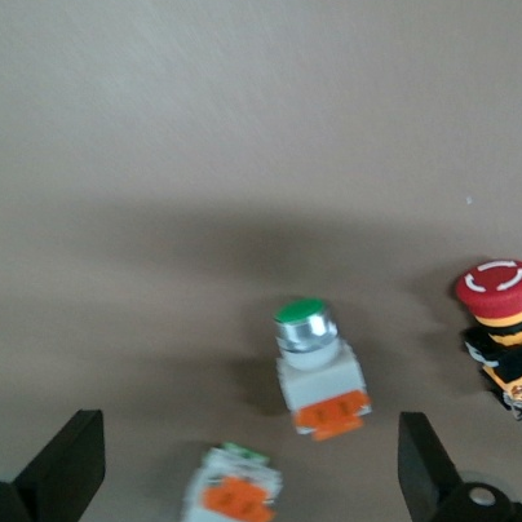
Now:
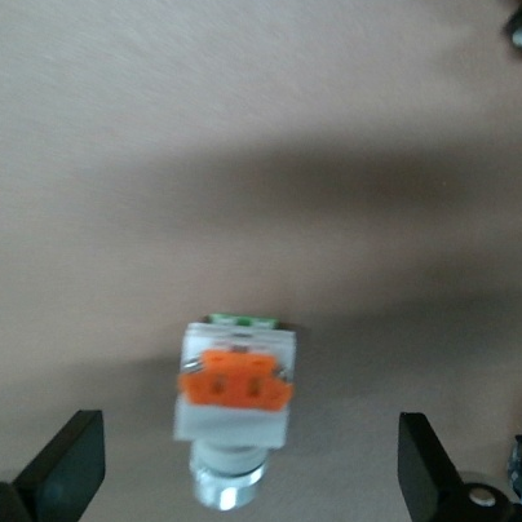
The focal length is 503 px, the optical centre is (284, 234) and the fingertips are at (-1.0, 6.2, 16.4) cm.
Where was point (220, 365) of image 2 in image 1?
[228, 486]
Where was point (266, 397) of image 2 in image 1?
[255, 515]
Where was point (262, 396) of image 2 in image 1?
[252, 514]
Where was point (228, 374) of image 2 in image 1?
[232, 493]
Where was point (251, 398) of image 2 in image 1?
[244, 513]
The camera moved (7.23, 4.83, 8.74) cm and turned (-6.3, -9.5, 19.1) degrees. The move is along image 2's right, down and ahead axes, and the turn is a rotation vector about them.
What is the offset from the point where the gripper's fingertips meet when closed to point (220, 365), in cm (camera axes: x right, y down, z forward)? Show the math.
Same point in image 1: (228, 486)
Lens distortion: small
With the camera's turn undone = (228, 486) rotated by (6.3, 9.5, -19.1) degrees = (384, 413)
Disparity in x = 384 - 220 = 164 px
Pixels from centre = 384 - 284 = 100 px
Depth = (focal length * move right - pixels from centre * move ahead) / disparity = (503 * 7.23 - 100 * 8.74) / 164 = (3636.69 - 874) / 164 = 2762.69 / 164 = 16.8 cm
Right of the camera = (x - centre x) * depth / focal length = (220 - 284) * 16.8 / 503 = -2.1 cm
Down from the camera = (y - centre y) * depth / focal length = (365 - 234) * 16.8 / 503 = 4.4 cm
Offset = (right, down, depth) - fingertips = (-2.1, 4.4, 16.8) - (-1.0, 6.2, 16.4) = (-1.1, -1.8, 0.4) cm
Between the fingers? maybe
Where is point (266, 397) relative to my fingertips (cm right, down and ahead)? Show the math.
Same point in image 1: (255, 515)
Lens distortion: small
With the camera's turn undone = (255, 515) rotated by (6.3, 9.5, -19.1) degrees = (418, 432)
Disparity in x = 418 - 266 = 152 px
Pixels from centre = 418 - 284 = 134 px
Depth = (focal length * move right - pixels from centre * move ahead) / disparity = (503 * 7.23 - 134 * 8.74) / 152 = (3636.69 - 1171.16) / 152 = 2465.53 / 152 = 16.2 cm
Right of the camera = (x - centre x) * depth / focal length = (266 - 284) * 16.2 / 503 = -0.6 cm
Down from the camera = (y - centre y) * depth / focal length = (397 - 234) * 16.2 / 503 = 5.2 cm
Offset = (right, down, depth) - fingertips = (-0.6, 5.2, 16.2) - (-1.0, 6.2, 16.4) = (0.4, -1.0, -0.2) cm
Between the fingers? yes
